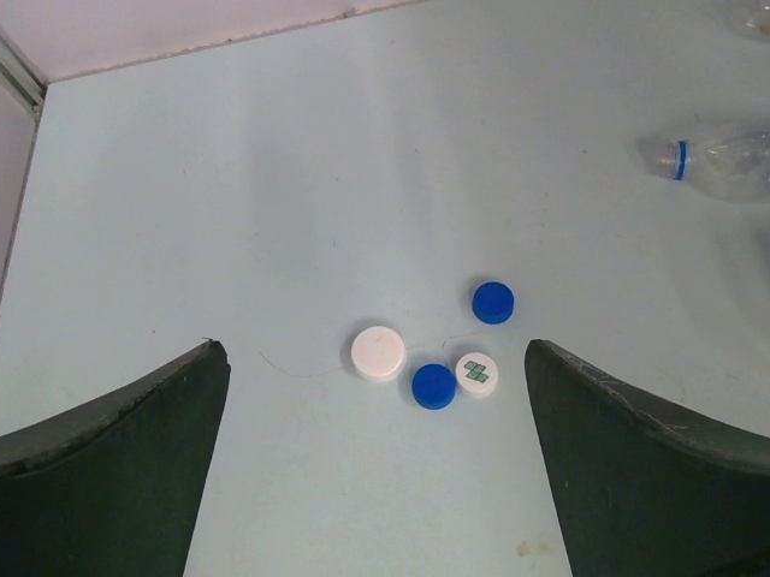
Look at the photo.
As seen from the camera, a string stretched from the bottle at pixel (753, 161) to the gripper would run in which direction, left or right?
Options: right | left
Answer: left
In the camera's view, should the gripper head right or left to get from the white cap at pixel (378, 345) to the bottle at pixel (753, 161)?
Options: right | left
Answer: right
If I draw an arrow from the blue cap at pixel (434, 384) to the gripper, does it point right or left?
Options: left | right
Answer: left
